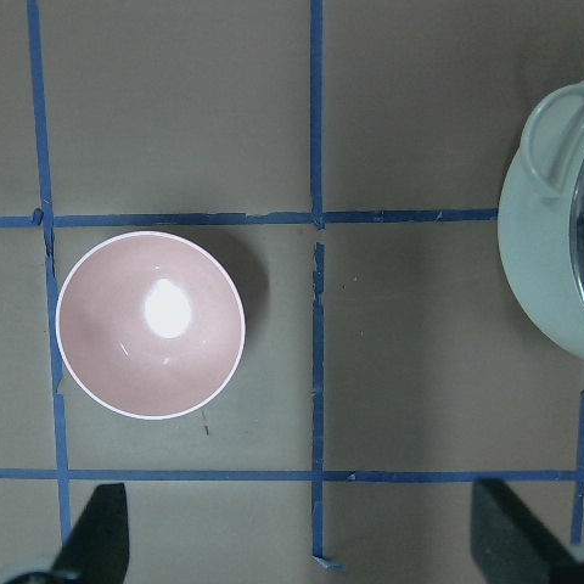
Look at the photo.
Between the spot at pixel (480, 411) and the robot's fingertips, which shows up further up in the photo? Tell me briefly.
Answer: In the photo, the spot at pixel (480, 411) appears further up.
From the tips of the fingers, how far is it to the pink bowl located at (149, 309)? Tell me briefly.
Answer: It's 35.6 centimeters.
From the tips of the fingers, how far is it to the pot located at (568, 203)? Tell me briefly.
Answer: It's 29.4 centimeters.
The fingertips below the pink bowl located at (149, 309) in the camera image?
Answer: Yes.
